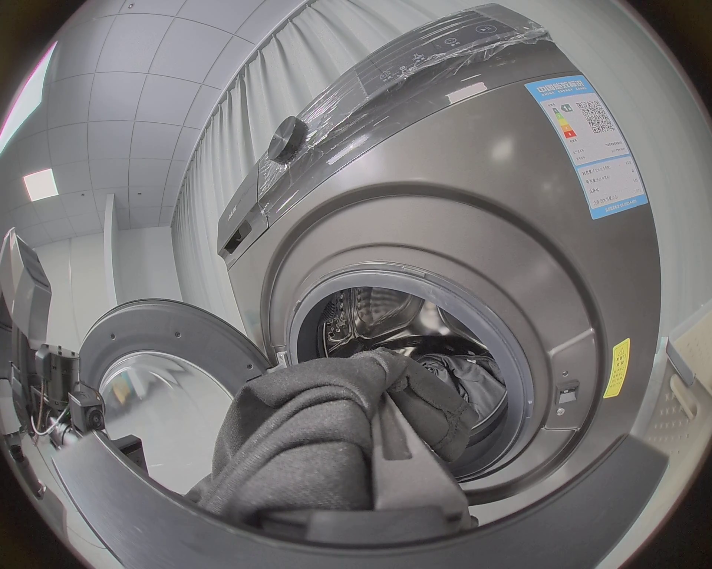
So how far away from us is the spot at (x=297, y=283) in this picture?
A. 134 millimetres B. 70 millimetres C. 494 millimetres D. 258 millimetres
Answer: D.
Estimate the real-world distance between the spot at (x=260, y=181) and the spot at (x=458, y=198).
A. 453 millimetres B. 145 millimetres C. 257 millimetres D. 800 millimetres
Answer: C.
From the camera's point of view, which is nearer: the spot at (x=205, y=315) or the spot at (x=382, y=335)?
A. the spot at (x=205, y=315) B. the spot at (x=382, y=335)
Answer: A.
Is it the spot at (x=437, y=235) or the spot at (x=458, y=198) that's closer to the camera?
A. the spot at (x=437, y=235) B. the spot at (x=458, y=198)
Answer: B.
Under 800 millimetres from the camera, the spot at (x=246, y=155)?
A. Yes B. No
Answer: B.
